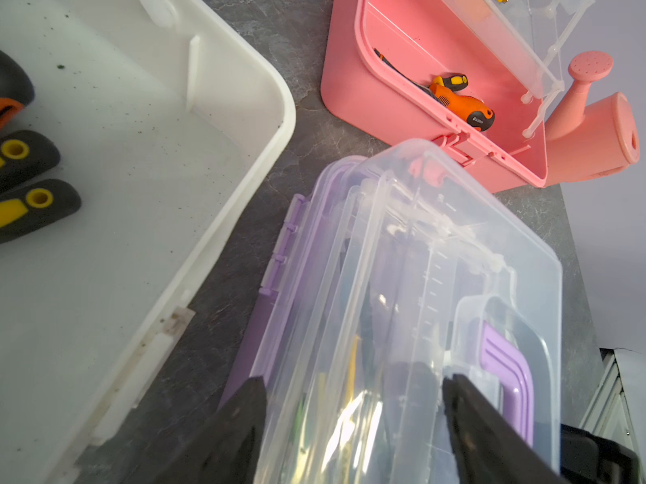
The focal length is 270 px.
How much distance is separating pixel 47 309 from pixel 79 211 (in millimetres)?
47

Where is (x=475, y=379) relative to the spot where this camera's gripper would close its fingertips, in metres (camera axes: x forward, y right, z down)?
(0.062, 0.083, 0.029)

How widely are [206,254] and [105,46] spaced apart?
5.79 inches

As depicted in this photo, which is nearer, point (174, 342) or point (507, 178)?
point (174, 342)

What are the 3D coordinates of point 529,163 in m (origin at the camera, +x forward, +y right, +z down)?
(0.295, 0.243, -0.087)

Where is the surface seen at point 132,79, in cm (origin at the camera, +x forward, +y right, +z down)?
(17.2, -11.2, -9.0)

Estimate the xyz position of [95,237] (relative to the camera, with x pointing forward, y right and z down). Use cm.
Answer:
(15.4, -11.8, -0.2)

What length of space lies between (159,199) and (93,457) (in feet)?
0.41

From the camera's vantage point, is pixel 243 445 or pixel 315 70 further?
pixel 315 70

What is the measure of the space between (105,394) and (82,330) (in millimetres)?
75

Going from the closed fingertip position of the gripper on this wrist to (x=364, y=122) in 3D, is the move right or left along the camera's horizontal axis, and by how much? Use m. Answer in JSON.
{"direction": "right", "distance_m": 0.028}

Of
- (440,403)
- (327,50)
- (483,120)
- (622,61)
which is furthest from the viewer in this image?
(622,61)

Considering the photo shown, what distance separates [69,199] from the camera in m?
0.14

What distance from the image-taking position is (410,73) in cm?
29.5

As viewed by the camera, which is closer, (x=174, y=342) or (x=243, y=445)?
(x=243, y=445)

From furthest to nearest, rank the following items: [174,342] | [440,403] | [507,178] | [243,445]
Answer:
[507,178]
[440,403]
[174,342]
[243,445]

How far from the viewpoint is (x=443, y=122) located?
0.21 metres

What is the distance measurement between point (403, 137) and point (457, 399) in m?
0.21

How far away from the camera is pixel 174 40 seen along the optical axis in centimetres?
13.9

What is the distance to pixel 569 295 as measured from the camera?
1.416 feet

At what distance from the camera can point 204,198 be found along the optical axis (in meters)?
0.18

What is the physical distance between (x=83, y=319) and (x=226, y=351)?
0.237ft

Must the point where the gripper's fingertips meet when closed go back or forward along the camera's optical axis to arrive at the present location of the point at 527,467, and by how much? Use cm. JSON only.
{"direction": "back", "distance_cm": 4.0}

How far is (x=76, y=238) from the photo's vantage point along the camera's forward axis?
151 millimetres

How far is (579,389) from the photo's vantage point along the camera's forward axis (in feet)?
1.34

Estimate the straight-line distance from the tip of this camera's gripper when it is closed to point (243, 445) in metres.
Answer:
0.04

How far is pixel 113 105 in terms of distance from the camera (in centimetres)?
16.6
